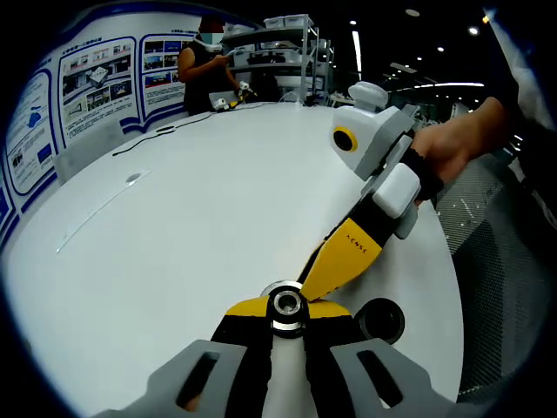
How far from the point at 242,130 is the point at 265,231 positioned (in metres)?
0.483

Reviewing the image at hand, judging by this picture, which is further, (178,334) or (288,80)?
(288,80)

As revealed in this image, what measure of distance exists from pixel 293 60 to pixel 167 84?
154.0 centimetres

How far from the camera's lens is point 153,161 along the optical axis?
1.239 feet

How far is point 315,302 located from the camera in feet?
0.340

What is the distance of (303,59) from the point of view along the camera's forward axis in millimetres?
1501

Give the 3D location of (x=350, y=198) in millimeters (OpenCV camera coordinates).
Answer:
(99, -24, 261)

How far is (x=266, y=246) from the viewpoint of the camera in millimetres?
188

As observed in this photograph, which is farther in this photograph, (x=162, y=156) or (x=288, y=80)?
(x=288, y=80)

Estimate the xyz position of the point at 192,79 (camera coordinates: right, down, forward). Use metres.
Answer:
(-0.668, -0.996, 0.977)

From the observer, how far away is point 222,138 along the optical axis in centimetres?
48.9

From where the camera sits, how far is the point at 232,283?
0.152 m

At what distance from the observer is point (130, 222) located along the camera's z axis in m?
0.204

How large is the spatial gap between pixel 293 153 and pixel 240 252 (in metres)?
0.280

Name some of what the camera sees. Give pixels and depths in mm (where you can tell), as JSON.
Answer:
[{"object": "standing person", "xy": [208, 56]}, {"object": "small round metal wheel", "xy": [285, 306], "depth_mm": 125}]

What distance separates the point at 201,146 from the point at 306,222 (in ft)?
1.257

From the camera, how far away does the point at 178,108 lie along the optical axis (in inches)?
70.50
